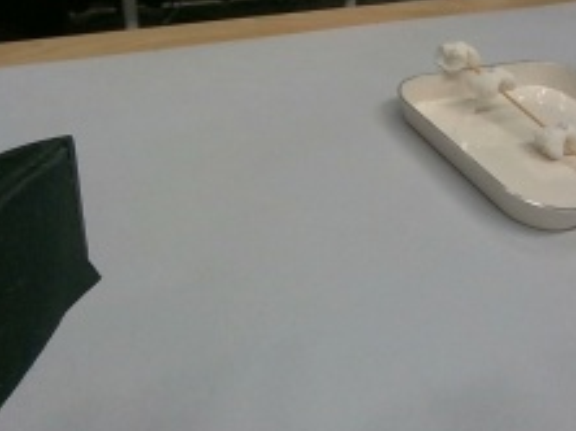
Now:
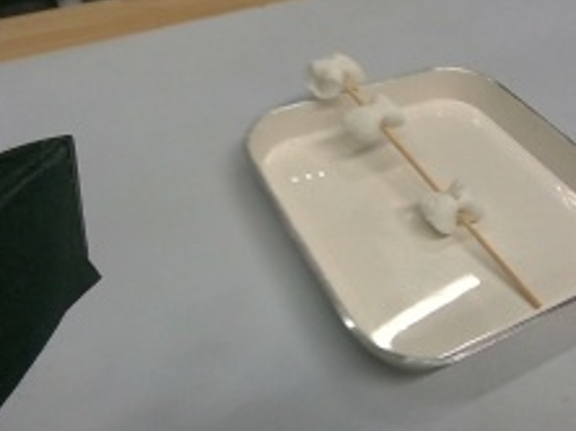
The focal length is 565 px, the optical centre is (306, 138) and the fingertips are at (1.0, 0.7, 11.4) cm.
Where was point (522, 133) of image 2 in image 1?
out of view
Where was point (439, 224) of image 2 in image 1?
[552, 148]
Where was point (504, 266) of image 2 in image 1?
out of view
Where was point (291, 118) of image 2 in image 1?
[429, 82]
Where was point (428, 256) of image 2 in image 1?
[546, 171]
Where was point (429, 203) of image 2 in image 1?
[543, 134]
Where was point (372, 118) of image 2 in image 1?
[494, 80]
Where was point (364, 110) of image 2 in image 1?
[487, 75]
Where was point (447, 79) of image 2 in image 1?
[537, 70]
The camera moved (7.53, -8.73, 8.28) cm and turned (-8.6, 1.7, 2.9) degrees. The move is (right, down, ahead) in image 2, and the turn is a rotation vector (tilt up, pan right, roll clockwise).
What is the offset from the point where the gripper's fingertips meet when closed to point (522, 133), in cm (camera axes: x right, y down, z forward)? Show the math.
Same point in image 1: out of view, so can't triangulate
Estimated depth: about 29.8 cm
Right of the camera = (x - centre x) * depth / focal length = (522 - 306) * 29.8 / 565 = 11.4 cm
Down from the camera = (y - centre y) * depth / focal length = (133 - 138) * 29.8 / 565 = -0.3 cm
Offset = (right, down, depth) - fingertips = (11.4, -0.3, 29.8) - (1.0, 0.7, 11.4) = (10.4, -1.0, 18.4) cm
Would closing now pinch that exact spot? no
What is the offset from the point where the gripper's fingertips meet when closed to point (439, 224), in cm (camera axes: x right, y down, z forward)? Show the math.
Same point in image 1: (552, 148)
Lens distortion: small
Without the rotation = (552, 148) rotated by (8.6, -1.7, -2.9) degrees = (533, 51)
Shift in y = 51 - 224 = -173 px
Pixels from centre = 51 - 138 = -87 px
Depth = (focal length * move down - pixels from centre * move ahead) / shift = (565 * (-8.73) - (-87) * 8.28) / (-173) = (-4932.45 - (-720.36)) / (-173) = -4212.09 / (-173) = 24.3 cm
Right of the camera = (x - centre x) * depth / focal length = (439 - 306) * 24.3 / 565 = 5.7 cm
Down from the camera = (y - centre y) * depth / focal length = (224 - 138) * 24.3 / 565 = 3.7 cm
Offset = (right, down, depth) - fingertips = (5.7, 3.7, 24.3) - (1.0, 0.7, 11.4) = (4.7, 3.0, 12.9) cm
Would closing now pinch that exact spot? no
